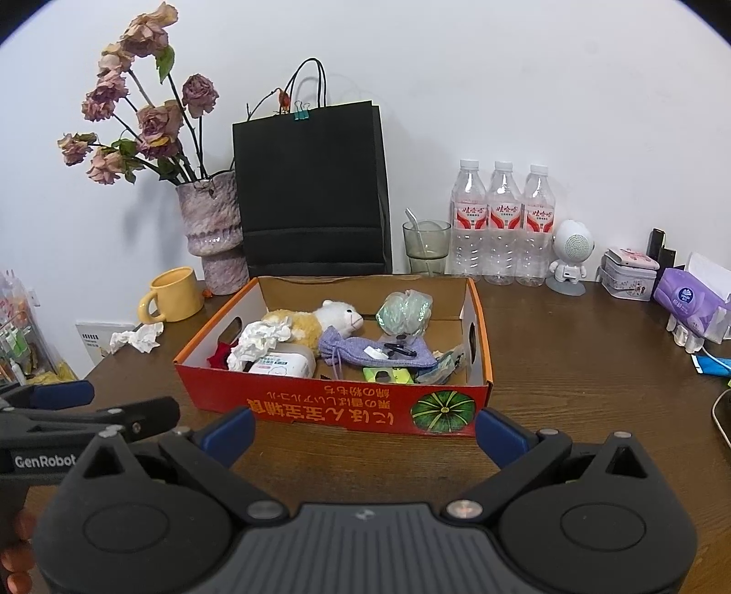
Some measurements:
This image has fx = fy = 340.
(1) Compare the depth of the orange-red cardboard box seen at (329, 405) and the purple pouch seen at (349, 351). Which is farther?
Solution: the purple pouch
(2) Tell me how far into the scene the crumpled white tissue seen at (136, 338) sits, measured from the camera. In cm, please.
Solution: 50.6 cm
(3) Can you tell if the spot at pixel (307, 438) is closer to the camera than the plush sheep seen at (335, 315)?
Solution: yep
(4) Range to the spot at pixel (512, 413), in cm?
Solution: 33.5 cm
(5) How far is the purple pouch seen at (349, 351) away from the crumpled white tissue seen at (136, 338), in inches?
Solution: 16.1 in
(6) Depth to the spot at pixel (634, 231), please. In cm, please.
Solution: 52.6 cm
